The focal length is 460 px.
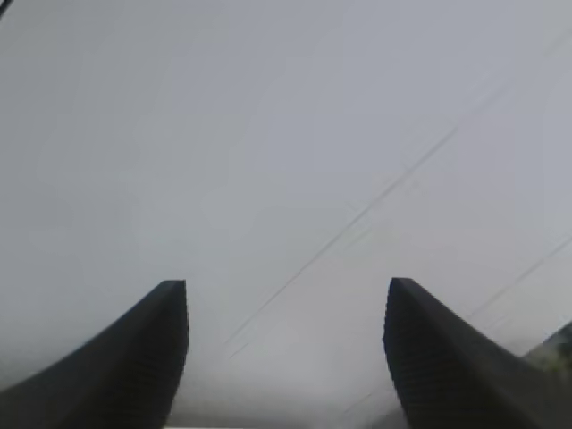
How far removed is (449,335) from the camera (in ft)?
0.293

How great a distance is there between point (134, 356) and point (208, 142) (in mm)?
385

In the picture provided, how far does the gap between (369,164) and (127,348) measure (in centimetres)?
45.5

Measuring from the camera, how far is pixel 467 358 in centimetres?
8.1

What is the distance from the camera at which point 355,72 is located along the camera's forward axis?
1.551ft

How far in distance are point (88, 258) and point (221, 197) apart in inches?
5.69

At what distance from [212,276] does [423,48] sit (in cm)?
34.0

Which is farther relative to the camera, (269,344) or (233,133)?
(269,344)

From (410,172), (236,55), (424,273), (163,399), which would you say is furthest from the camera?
(424,273)

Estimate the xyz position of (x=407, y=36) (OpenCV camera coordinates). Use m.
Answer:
(0.117, -0.169, 0.470)

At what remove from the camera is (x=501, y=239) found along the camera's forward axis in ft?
2.106

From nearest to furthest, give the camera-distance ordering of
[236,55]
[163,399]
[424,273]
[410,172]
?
[163,399] < [236,55] < [410,172] < [424,273]

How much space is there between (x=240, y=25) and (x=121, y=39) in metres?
0.106

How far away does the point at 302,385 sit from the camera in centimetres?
73.7

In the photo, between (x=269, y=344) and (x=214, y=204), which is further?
(x=269, y=344)

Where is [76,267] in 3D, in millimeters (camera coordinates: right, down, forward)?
(-216, 65, 466)

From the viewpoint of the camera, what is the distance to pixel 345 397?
2.563 ft

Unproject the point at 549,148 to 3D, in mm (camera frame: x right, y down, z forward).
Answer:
(316, -66, 572)

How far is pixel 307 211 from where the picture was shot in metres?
0.523

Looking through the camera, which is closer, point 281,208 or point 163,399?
point 163,399

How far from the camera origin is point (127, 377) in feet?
0.267

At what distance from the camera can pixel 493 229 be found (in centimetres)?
62.8

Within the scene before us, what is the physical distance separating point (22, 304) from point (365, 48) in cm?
43.3
